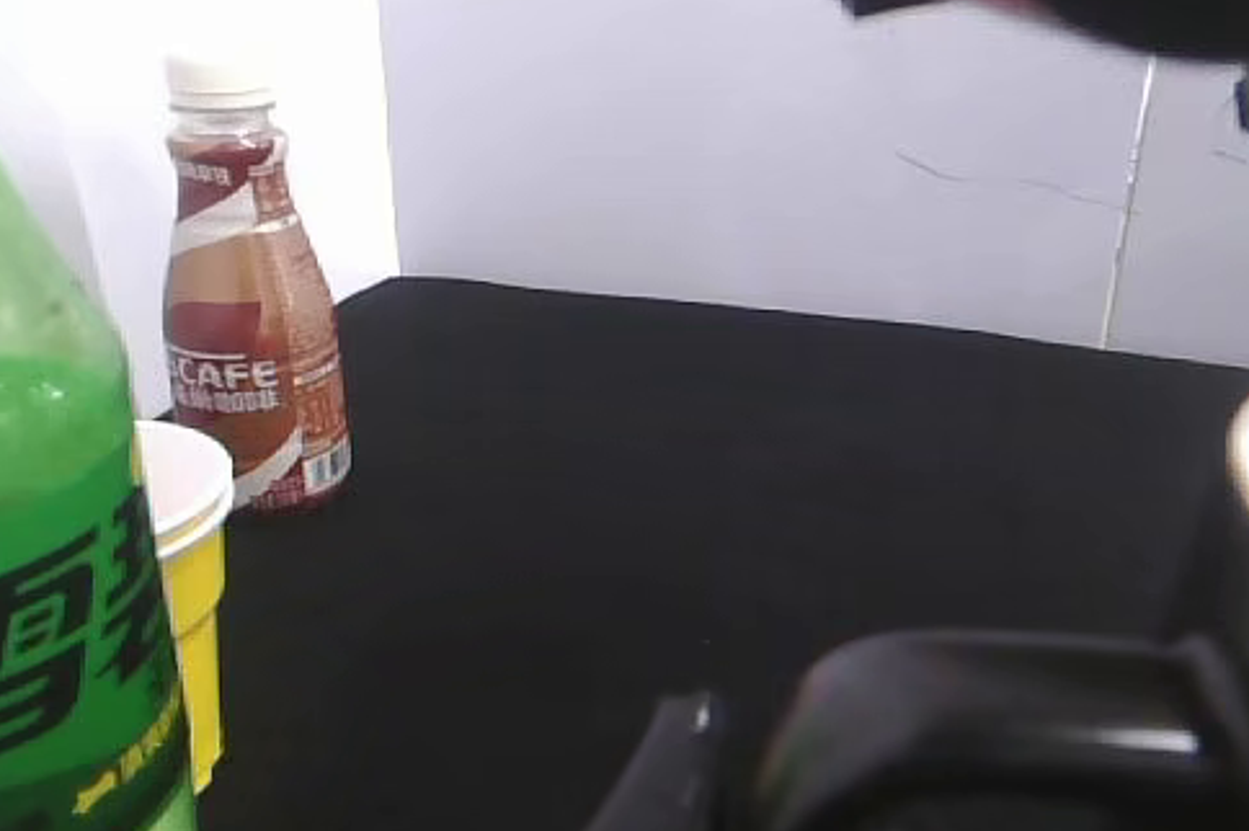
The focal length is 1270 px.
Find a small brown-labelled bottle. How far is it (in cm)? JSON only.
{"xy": [251, 339], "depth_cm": 43.7}
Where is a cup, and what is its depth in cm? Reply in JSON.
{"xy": [189, 468], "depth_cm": 31.9}
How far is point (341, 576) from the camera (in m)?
0.422
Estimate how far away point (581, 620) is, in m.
0.404
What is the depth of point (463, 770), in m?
0.336
